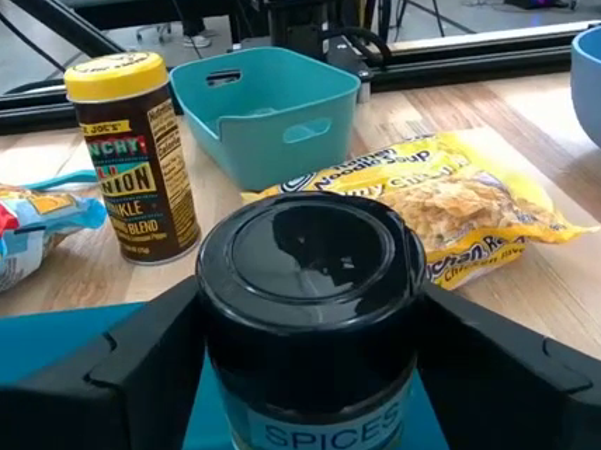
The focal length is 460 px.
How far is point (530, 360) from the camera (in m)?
0.065
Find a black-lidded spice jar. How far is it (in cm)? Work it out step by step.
Position in the image: (312, 321)
Endpoints: (208, 330), (413, 330)
Size in pixels = 413 − 208 = 205 px
Physical size ≈ 3.7 cm
Depth = focal length × physical size ÷ size in pixels = 460 × 3.7 ÷ 205 = 8.3 cm
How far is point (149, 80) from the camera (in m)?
0.213
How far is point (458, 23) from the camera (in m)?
3.937
